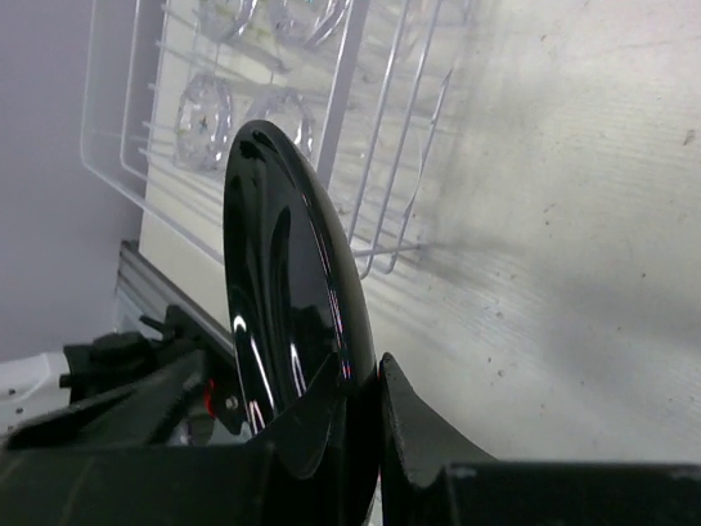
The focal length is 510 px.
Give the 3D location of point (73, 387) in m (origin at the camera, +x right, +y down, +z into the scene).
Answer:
(-0.253, 0.114, 0.463)

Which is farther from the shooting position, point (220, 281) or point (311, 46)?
point (220, 281)

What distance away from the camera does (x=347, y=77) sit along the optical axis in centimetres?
24.9

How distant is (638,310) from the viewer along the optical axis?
0.25 meters

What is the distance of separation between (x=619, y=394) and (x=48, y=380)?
45.7 cm

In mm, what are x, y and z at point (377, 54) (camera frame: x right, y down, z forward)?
(20, -156, 387)

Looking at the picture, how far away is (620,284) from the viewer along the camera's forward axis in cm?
25.6

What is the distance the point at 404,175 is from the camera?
1.192 ft

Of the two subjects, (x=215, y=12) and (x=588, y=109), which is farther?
(x=215, y=12)

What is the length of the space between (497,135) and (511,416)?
172 millimetres

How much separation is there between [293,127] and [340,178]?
140 mm

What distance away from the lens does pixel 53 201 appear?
69.1 cm

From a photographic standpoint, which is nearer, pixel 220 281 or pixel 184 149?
pixel 184 149

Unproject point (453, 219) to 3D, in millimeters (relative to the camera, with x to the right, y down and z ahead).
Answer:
(68, -29, 334)

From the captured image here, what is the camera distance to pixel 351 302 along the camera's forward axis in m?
0.13

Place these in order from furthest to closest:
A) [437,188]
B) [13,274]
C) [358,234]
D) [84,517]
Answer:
[13,274] → [358,234] → [437,188] → [84,517]

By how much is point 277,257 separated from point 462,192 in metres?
0.16

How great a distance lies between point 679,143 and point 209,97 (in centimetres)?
27.8

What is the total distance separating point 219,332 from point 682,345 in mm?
450

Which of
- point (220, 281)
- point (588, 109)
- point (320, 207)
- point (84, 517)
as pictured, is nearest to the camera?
point (84, 517)

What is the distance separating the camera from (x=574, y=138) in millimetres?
275

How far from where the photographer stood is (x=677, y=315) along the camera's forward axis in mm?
236

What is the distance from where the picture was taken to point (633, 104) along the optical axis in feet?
0.83
